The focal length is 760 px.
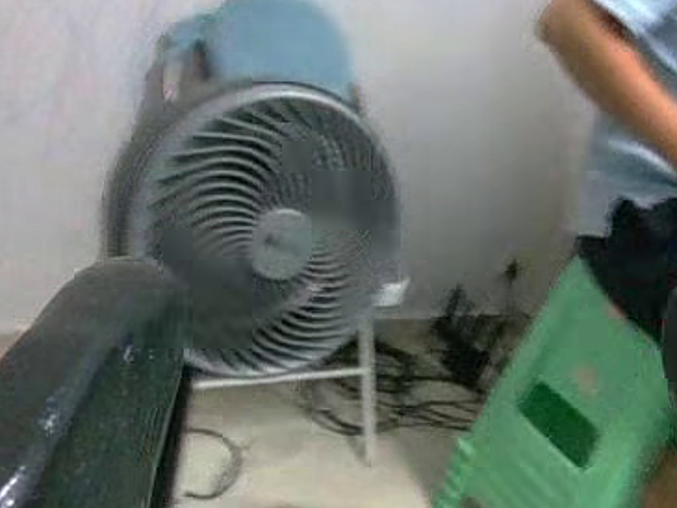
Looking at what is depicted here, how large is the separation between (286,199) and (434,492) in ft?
3.04

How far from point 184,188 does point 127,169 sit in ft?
0.14

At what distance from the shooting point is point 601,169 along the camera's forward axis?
106.7 cm

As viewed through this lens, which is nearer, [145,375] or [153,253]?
[145,375]

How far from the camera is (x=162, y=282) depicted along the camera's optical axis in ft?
0.30

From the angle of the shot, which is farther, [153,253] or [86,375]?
[153,253]

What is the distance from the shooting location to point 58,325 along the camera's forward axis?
78 mm

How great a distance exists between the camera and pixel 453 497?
1301mm

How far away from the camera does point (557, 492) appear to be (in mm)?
1130

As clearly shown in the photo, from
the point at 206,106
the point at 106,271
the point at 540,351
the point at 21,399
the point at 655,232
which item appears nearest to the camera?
the point at 21,399

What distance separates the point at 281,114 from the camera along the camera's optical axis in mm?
595

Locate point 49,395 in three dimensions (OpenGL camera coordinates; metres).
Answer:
(-0.025, -0.012, -0.067)

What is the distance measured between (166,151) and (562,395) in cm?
82.5

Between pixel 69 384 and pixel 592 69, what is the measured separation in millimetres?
1001

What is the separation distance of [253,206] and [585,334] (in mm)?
710

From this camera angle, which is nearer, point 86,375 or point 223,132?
point 86,375

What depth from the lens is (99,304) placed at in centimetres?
8.2

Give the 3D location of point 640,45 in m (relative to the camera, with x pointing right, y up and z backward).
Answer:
(0.411, 0.283, -1.004)

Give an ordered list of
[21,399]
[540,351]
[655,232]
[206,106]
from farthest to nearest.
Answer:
[540,351], [655,232], [206,106], [21,399]

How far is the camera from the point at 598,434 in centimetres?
109.8

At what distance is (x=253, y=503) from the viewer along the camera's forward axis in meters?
1.24

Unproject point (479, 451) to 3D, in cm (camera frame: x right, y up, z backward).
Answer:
(24.0, -33.5, -126.5)

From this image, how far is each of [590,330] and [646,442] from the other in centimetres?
17.9
